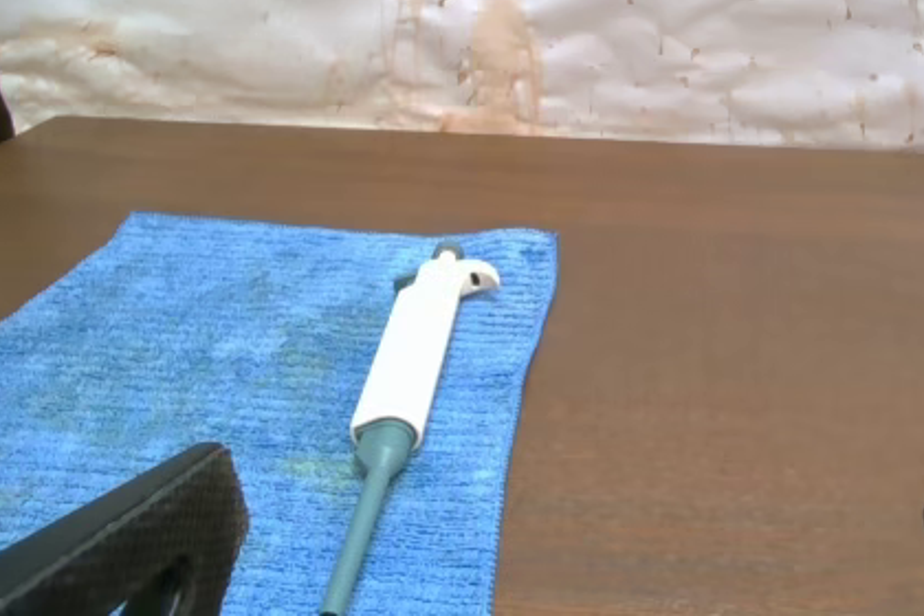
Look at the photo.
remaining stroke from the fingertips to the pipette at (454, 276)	26.1 cm.
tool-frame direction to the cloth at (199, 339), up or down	Down.
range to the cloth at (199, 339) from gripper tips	34.2 cm.
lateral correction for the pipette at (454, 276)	Left.
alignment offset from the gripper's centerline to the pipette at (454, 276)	Left 8.0 cm, down 12.7 cm.
